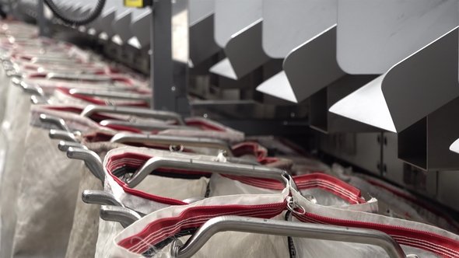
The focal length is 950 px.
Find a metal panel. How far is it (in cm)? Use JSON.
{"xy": [307, 68], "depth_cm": 284.0}
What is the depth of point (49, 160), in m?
3.318
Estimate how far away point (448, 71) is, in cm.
229.6
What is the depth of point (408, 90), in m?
2.309
